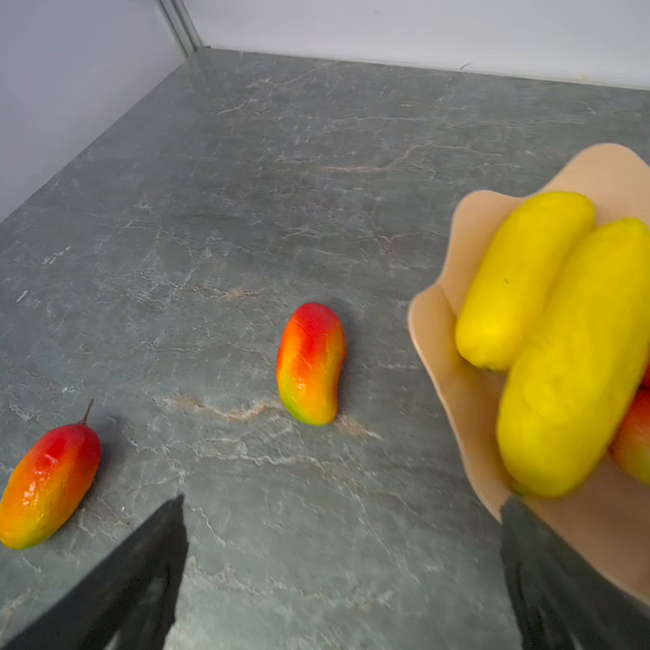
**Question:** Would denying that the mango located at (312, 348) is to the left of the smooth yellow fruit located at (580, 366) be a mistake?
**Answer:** Yes

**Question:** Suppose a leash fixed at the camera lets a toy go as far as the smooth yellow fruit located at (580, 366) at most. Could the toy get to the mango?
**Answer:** No

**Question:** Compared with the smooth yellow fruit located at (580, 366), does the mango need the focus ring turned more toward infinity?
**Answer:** Yes

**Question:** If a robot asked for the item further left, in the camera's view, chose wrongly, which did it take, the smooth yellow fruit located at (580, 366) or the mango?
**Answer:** The smooth yellow fruit

